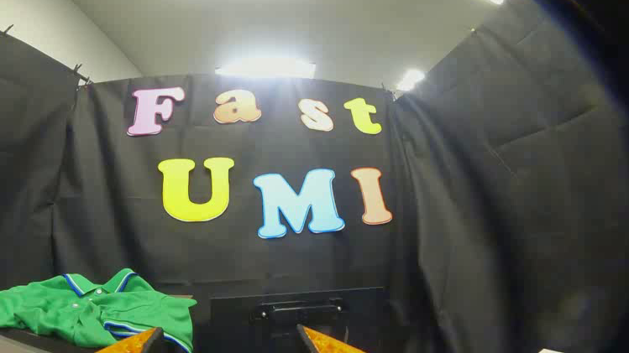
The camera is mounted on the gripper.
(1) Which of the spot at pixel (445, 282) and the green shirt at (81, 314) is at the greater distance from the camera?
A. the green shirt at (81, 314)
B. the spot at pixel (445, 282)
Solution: B
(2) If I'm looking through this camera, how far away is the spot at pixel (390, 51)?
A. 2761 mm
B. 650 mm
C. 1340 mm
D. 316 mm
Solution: A
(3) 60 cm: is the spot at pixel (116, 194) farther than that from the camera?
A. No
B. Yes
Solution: B
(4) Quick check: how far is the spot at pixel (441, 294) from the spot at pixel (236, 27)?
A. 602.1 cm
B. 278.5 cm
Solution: B
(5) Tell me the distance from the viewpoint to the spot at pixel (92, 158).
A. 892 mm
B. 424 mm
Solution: A
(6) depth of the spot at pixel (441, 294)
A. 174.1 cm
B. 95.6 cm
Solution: B
